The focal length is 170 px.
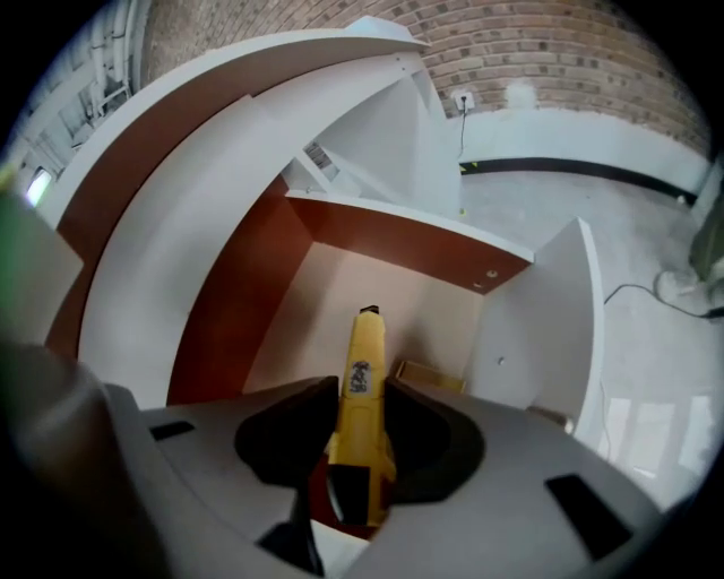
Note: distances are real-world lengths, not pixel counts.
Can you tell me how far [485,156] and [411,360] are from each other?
1.17m

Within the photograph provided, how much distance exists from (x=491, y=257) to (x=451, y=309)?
0.302 feet

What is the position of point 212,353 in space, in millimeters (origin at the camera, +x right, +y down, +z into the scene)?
(-174, 71, 153)

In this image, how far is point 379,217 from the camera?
0.16 m

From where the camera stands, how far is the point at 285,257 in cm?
22.3

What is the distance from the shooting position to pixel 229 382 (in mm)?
184

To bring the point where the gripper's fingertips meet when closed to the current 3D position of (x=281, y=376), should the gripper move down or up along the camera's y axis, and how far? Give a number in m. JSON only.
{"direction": "down", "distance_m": 0.065}

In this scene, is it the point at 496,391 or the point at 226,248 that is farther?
the point at 226,248

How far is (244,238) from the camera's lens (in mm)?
155

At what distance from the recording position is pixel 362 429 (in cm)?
7.8

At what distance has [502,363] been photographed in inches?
5.00

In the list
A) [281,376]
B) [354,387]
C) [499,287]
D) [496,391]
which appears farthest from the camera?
[281,376]

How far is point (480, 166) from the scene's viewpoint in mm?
761

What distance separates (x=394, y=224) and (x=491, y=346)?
6.51 inches

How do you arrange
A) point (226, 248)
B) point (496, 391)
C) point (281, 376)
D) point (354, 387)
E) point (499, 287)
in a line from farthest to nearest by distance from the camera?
point (281, 376) > point (499, 287) > point (226, 248) > point (496, 391) > point (354, 387)

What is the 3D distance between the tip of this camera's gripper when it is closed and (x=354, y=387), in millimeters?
13

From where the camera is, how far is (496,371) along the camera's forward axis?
13.2 cm

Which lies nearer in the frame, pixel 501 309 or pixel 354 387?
pixel 354 387

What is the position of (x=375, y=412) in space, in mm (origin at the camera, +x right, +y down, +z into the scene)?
(7, 68, 85)

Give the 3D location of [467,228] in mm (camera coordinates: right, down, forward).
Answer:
(90, -54, 130)

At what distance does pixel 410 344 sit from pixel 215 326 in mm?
228

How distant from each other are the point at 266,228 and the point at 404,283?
186mm

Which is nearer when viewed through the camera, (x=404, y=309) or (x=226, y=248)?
(x=226, y=248)

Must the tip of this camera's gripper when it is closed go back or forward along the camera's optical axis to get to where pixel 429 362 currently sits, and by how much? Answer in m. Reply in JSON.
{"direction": "forward", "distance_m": 0.090}

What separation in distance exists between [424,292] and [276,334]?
0.22 m

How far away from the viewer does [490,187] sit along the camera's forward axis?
73.3 cm

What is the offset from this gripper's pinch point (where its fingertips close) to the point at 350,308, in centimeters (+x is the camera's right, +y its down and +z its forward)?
(-1.1, -3.1, 12.3)
